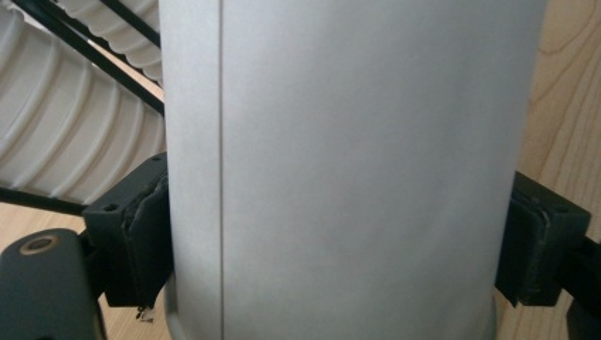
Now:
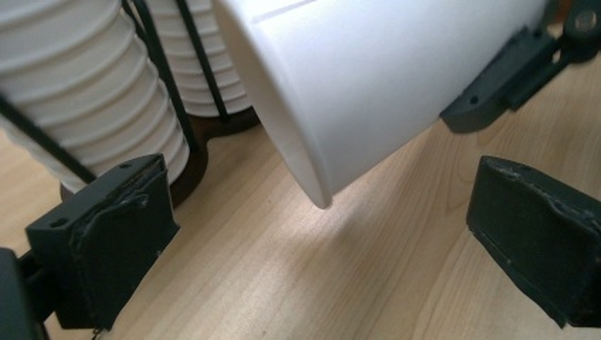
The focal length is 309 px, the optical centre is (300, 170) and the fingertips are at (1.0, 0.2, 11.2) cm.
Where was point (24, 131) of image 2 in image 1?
[2, 200]
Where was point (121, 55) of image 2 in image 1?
[52, 79]
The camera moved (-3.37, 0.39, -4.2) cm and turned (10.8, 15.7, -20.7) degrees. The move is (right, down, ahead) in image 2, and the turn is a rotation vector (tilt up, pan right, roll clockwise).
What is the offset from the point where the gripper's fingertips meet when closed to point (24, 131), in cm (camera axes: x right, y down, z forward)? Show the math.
In image 1: (2, 200)
Lens distortion: small
Corrected for the turn = (2, 200) rotated by (-10.8, -15.7, 20.7) degrees = (-226, 110)
Parallax in x = -226 − 24 = -250 px
Pixels from centre = -226 − 300 = -526 px
Depth = (focal length × move right − pixels from centre × move ahead) / parallax = (309 × (-3.37) − (-526) × (-4.2)) / (-250) = (-1041.33 − 2209.2) / (-250) = -3250.53 / (-250) = 13.0 cm
Right of the camera = (x − centre x) × depth / focal length = (24 − 300) × 13.0 / 309 = -11.6 cm
Down from the camera = (y − centre y) × depth / focal length = (131 − 170) × 13.0 / 309 = -1.6 cm
From the fingertips = (right, down, depth) − fingertips = (-11.6, -1.6, 13.0) − (1.0, 0.2, 11.2) = (-12.6, -1.8, 1.8) cm
Between the fingers? no
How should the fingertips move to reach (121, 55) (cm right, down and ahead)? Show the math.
In image 1: (52, 79)
Lens distortion: small
Corrected for the turn = (52, 79) rotated by (-10.8, -15.7, 20.7) degrees = (-44, 7)
Parallax in x = -44 − 121 = -165 px
Pixels from centre = -44 − 300 = -344 px
Depth = (focal length × move right − pixels from centre × move ahead) / parallax = (309 × (-3.37) − (-344) × (-4.2)) / (-165) = (-1041.33 − 1444.8) / (-165) = -2486.13 / (-165) = 15.1 cm
Right of the camera = (x − centre x) × depth / focal length = (121 − 300) × 15.1 / 309 = -8.7 cm
Down from the camera = (y − centre y) × depth / focal length = (55 − 170) × 15.1 / 309 = -5.6 cm
From the fingertips = (right, down, depth) − fingertips = (-8.7, -5.6, 15.1) − (1.0, 0.2, 11.2) = (-9.7, -5.8, 3.9) cm
Between the fingers? no
